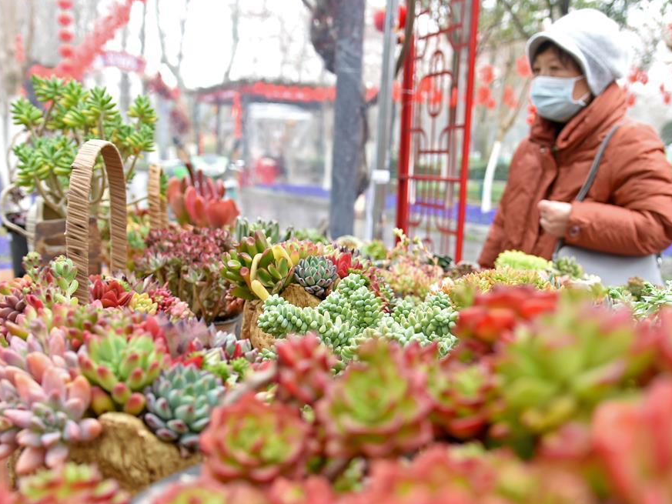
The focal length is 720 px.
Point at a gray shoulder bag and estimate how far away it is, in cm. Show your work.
Location: (606, 260)
Endpoints: (596, 152), (621, 284)
Size in pixels = sqrt((621 - 596)^2 + (284 - 152)^2) = 134 px
Physical size ≈ 33.1 cm
Depth = focal length * physical size / size in pixels = 720 * 33.1 / 134 = 177.9 cm
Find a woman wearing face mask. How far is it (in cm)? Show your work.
Location: (572, 151)
Endpoints: (579, 11), (588, 248)
Size in pixels = sqrt((588 - 579)^2 + (248 - 11)^2) = 237 px
Physical size ≈ 60.6 cm
Depth = focal length * physical size / size in pixels = 720 * 60.6 / 237 = 184.1 cm
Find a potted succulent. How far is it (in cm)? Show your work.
Location: (60, 151)
Endpoints: (21, 234), (106, 91)
Size in pixels = sqrt((106 - 21)^2 + (234 - 91)^2) = 166 px
Physical size ≈ 36.8 cm
Depth = focal length * physical size / size in pixels = 720 * 36.8 / 166 = 159.6 cm
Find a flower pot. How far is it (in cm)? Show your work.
Location: (125, 453)
Endpoints: (14, 453), (200, 455)
Size in pixels = sqrt((200 - 14)^2 + (455 - 453)^2) = 186 px
Physical size ≈ 20.6 cm
Depth = focal length * physical size / size in pixels = 720 * 20.6 / 186 = 79.7 cm
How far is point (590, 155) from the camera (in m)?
1.827
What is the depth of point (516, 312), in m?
0.691
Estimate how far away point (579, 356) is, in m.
0.614
